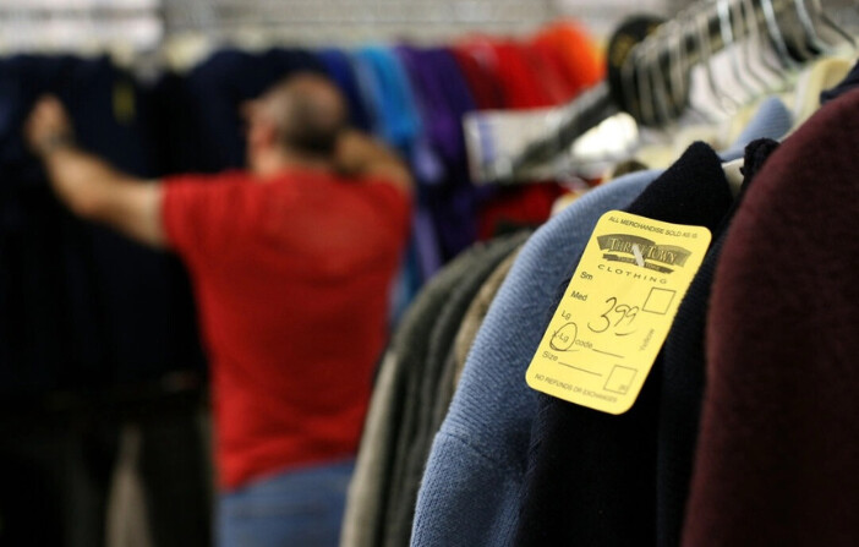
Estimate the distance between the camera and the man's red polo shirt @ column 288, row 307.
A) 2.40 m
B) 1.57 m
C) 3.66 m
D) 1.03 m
A) 2.40 m
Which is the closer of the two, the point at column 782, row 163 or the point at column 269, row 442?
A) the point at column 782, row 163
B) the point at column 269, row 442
A) the point at column 782, row 163
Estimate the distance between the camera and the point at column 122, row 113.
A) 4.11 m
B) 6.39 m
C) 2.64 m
C) 2.64 m
